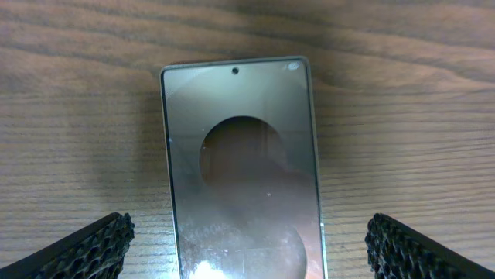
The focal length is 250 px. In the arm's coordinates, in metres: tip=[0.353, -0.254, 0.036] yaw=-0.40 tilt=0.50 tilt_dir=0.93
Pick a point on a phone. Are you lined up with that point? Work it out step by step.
Phone: pixel (241, 155)
Where the gripper would land: (238, 206)
Gap right in the image: about 0.002 m
Gap up in the image: about 0.027 m
Image right, in the arm's axes = (cos(yaw), sin(yaw)) = (cos(-0.40), sin(-0.40)) = (0.921, -0.389)
Image up, in the arm's axes = (-sin(yaw), cos(yaw)) = (0.389, 0.921)
Move = gap right * image right + gap up * image up = 0.002 * (0.921, -0.389) + 0.027 * (0.389, 0.921) = (0.012, 0.024) m
New position = tip + move = (0.353, -0.254) + (0.012, 0.024) = (0.365, -0.230) m
Distance to move = sqrt(0.012^2 + 0.024^2) = 0.027 m
Lined up (within 0.02 m)? 0.027 >= 0.02, so no
